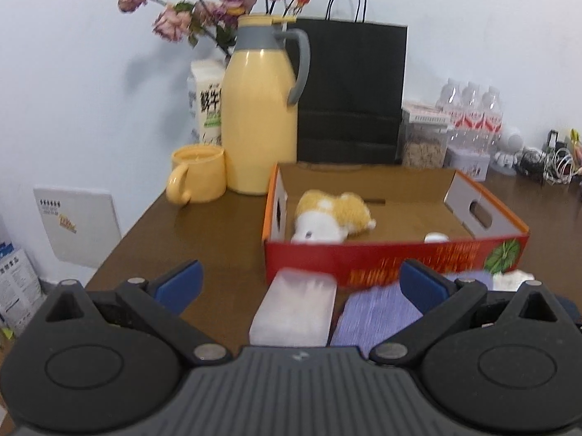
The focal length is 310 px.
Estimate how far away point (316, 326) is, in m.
0.245
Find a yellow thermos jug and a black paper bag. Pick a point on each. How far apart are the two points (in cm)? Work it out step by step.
Yellow thermos jug: at (261, 91), depth ≈ 48.9 cm
Black paper bag: at (350, 102), depth ≈ 63.9 cm
Difference in the image plane ≈ 17.2 cm
Depth difference = 63.9 − 48.9 = 15.0 cm
Straight-line distance = √(difference in the image plane² + depth difference²) = √(17.2² + 15.0²) = 22.8 cm
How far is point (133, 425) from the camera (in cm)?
3.5
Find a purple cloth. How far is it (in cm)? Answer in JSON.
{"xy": [376, 313], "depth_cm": 26.1}
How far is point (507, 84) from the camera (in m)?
0.699
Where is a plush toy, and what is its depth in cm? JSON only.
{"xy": [325, 218], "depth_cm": 38.5}
